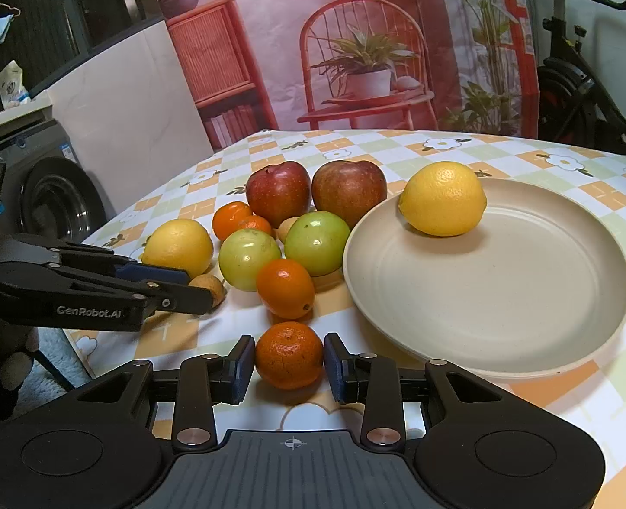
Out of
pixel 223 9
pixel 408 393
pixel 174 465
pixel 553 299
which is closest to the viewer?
pixel 174 465

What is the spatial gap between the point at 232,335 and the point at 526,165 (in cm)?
37.4

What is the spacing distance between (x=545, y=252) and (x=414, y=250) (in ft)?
0.338

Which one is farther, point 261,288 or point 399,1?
point 399,1

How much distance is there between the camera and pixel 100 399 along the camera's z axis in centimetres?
6.5

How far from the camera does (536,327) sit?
0.148 metres

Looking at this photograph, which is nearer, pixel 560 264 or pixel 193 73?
pixel 560 264

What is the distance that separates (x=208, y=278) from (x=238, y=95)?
80.6cm

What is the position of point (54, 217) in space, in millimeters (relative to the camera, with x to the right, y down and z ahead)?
(-1033, -163, 983)

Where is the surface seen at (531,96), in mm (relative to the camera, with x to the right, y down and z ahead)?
(874, -625, 940)

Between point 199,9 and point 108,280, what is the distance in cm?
91.8

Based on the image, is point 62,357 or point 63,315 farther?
point 62,357

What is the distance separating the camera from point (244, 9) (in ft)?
2.338

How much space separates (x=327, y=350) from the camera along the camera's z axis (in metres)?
0.126

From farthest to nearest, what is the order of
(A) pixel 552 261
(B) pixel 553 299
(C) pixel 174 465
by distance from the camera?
(A) pixel 552 261
(B) pixel 553 299
(C) pixel 174 465

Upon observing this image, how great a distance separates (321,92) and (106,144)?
91.8 cm

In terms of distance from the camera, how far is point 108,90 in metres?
0.990

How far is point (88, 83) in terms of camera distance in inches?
37.29

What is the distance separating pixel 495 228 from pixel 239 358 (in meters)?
0.214

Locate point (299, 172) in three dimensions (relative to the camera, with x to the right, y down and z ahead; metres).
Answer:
(-0.012, -0.074, 0.284)

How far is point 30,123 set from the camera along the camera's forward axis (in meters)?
0.837

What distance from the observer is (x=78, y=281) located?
0.135 m

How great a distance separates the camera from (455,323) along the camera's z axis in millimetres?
169
